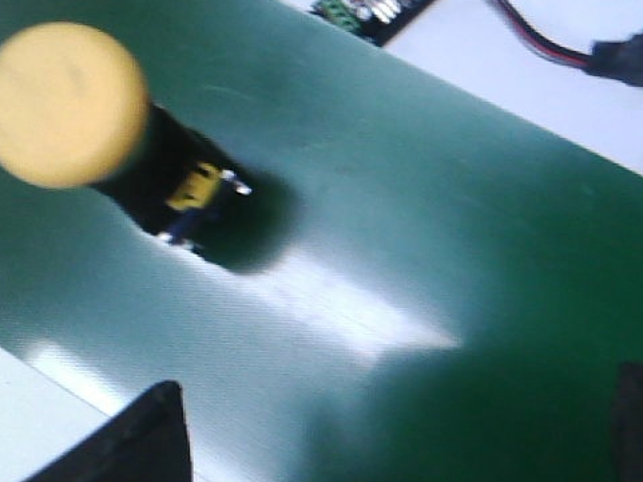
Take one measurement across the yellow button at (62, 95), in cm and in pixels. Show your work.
Physical span ≈ 3.2 cm
Edges: (62, 23), (62, 186)
Span in the image = 186 - 23 = 163 px
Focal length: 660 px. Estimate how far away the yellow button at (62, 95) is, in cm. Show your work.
Distance from the camera = focal length · physical span / span in the image = 660 · 3.2 / 163 = 13.0 cm
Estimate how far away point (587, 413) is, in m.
0.198
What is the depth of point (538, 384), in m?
0.200
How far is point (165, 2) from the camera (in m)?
0.232
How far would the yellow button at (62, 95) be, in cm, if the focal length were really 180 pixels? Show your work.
Distance from the camera = focal length · physical span / span in the image = 180 · 3.2 / 163 = 3.5 cm
